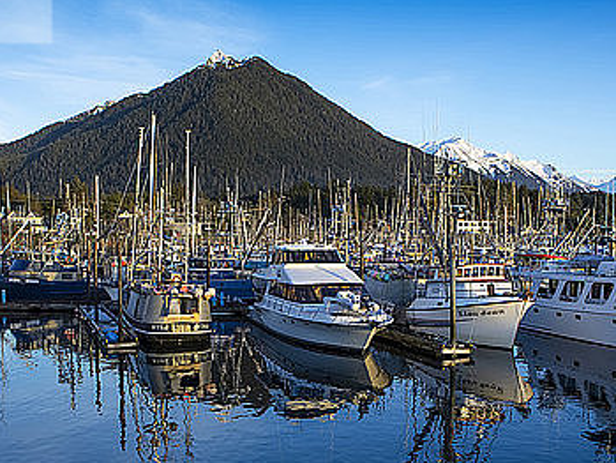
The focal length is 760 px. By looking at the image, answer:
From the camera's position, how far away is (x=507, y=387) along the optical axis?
35.2 m

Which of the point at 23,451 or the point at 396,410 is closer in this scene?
the point at 23,451

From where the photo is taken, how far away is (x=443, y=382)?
3629 cm

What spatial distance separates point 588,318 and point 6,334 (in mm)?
41109

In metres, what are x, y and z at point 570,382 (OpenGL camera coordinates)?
(12.74, -7.33, -36.60)

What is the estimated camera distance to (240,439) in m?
26.3

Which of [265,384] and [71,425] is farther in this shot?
[265,384]

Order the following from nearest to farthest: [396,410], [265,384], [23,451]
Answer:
[23,451] → [396,410] → [265,384]

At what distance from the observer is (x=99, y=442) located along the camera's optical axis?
85.5 ft

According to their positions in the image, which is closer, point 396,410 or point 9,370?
point 396,410

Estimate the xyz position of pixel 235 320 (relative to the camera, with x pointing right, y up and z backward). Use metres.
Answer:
(-6.18, -7.65, -65.09)

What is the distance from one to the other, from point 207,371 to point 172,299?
7608 millimetres

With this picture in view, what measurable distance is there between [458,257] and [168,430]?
38.3 metres

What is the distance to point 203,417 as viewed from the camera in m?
29.5

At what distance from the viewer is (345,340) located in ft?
145

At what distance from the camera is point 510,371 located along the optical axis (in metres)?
39.3

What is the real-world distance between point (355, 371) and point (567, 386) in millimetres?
10410

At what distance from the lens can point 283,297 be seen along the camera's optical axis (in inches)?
1961

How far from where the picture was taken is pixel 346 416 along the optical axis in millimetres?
29710

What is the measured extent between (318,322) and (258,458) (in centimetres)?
2093

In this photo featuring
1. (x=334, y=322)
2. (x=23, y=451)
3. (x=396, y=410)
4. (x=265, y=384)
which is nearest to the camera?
(x=23, y=451)

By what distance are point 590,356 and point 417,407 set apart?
17.5 metres

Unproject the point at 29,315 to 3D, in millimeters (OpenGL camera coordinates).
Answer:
(-25405, -7683, -69611)
